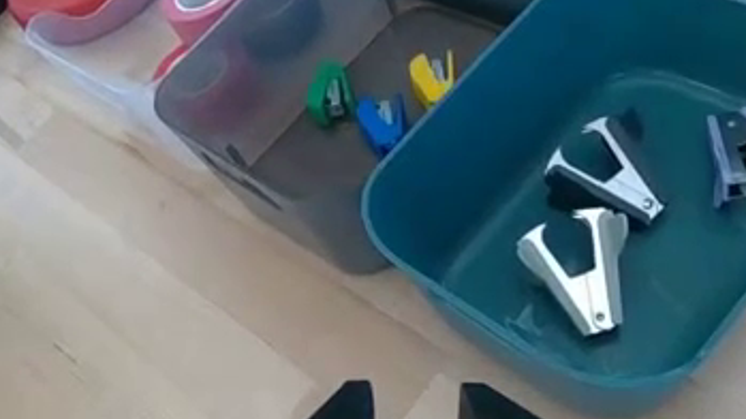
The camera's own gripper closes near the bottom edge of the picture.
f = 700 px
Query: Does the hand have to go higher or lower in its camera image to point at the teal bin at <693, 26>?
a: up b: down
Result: a
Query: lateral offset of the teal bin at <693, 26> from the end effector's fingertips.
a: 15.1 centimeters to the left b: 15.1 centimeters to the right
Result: b
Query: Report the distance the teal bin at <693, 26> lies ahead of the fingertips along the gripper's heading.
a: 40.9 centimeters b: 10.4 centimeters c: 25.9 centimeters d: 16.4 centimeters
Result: c
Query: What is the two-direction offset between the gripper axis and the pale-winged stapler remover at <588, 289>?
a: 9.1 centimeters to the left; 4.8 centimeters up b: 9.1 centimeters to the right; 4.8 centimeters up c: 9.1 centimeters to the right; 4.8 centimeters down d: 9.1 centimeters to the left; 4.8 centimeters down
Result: c
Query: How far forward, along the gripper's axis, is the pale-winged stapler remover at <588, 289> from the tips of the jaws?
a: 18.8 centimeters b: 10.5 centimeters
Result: a
